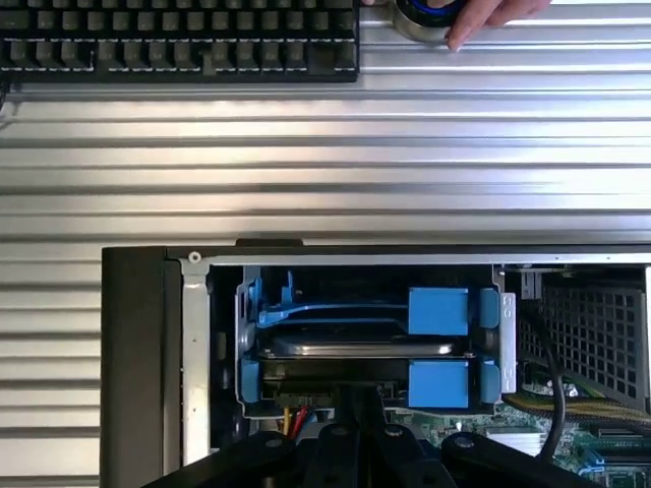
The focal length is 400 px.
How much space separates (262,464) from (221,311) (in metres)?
0.090

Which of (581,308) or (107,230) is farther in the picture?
(107,230)

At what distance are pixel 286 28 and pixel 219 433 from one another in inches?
11.39

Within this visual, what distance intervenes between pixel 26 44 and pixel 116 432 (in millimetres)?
312

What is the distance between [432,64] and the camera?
1.133ft

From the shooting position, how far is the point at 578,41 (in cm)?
34.7

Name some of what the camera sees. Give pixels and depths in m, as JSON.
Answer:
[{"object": "keyboard", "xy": [177, 42], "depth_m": 0.310}, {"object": "disk", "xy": [356, 347], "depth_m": 0.185}]

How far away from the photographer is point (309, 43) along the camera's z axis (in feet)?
1.038

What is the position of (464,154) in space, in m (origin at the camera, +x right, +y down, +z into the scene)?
(0.120, -0.081, 0.343)

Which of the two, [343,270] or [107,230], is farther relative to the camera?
[107,230]

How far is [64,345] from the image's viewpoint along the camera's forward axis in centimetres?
33.7

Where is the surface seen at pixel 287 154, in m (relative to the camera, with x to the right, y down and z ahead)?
(-0.032, -0.081, 0.341)

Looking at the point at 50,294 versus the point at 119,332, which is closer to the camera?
the point at 119,332

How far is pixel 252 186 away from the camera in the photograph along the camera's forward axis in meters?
0.340

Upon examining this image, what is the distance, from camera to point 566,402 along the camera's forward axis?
9.23 inches

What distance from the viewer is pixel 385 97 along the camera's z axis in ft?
1.128

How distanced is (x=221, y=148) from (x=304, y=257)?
214mm

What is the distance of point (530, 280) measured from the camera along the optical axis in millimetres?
192
